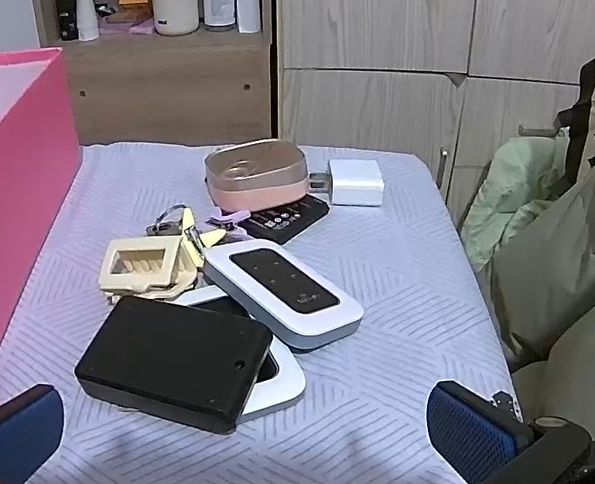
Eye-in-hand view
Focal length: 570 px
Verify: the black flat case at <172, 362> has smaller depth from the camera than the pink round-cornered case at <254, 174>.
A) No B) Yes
B

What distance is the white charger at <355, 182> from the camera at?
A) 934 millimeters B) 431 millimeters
B

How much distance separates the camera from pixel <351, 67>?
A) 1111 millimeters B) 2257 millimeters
A

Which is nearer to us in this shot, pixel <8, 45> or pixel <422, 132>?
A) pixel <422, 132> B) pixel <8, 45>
A

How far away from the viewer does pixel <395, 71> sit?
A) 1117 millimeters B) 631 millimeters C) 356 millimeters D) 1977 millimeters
A

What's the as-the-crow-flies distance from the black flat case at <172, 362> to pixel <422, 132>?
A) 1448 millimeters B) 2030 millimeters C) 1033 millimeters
C

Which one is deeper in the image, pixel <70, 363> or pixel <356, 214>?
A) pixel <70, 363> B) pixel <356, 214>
B

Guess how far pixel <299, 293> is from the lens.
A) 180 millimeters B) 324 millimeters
B

